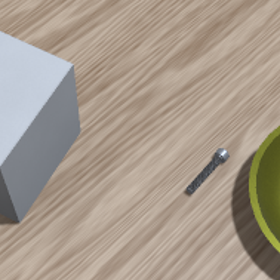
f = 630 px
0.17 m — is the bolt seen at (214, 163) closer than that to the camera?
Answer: no
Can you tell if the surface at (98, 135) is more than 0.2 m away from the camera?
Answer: yes
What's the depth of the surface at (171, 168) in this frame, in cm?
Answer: 28.3 cm
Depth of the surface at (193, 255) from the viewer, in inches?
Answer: 10.3 in
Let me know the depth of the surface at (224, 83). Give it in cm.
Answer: 30.7 cm
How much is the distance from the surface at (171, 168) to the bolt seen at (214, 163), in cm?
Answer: 1.9 cm
